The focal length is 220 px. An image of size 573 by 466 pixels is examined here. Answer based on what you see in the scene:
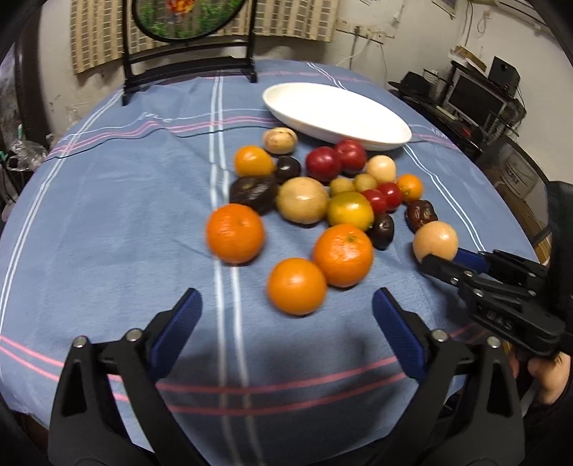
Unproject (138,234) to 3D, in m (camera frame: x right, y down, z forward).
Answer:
(-0.132, 0.006, 0.165)

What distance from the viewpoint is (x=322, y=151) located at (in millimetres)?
219

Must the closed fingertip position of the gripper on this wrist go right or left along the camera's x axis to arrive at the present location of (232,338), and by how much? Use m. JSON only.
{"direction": "left", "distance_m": 0.034}

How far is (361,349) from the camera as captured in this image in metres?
0.128

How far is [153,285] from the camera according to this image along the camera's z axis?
0.141 m

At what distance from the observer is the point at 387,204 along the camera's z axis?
0.680 feet

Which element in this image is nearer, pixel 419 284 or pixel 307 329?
pixel 307 329

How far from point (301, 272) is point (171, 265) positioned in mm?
101

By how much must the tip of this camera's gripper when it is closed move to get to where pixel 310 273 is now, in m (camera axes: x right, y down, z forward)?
(0.015, -0.007, 0.001)

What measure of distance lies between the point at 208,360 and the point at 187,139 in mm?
271

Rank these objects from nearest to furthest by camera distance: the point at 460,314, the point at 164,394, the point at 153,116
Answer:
the point at 164,394 → the point at 460,314 → the point at 153,116

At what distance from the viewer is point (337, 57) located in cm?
98.0

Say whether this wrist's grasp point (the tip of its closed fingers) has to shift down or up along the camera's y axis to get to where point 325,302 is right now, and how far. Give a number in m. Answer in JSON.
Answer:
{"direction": "down", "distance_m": 0.019}

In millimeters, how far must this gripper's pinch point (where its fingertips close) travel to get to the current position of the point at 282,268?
11

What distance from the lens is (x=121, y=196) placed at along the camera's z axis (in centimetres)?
18.9

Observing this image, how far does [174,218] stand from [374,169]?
0.217 metres

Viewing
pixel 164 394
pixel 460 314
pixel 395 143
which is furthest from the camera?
pixel 395 143

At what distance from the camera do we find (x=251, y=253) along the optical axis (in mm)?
156

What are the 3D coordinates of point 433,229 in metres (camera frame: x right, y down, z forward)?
(0.128, 0.001, 0.160)

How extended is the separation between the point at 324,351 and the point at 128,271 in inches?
6.32

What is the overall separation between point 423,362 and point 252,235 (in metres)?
0.129

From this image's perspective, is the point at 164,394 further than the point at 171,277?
No

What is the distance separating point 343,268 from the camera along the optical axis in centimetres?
14.3

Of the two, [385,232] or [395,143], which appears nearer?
[385,232]

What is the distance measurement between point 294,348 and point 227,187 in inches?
6.19

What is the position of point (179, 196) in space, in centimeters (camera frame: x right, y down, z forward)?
(-10.6, -3.1, 20.0)

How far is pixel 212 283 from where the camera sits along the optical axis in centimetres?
15.0
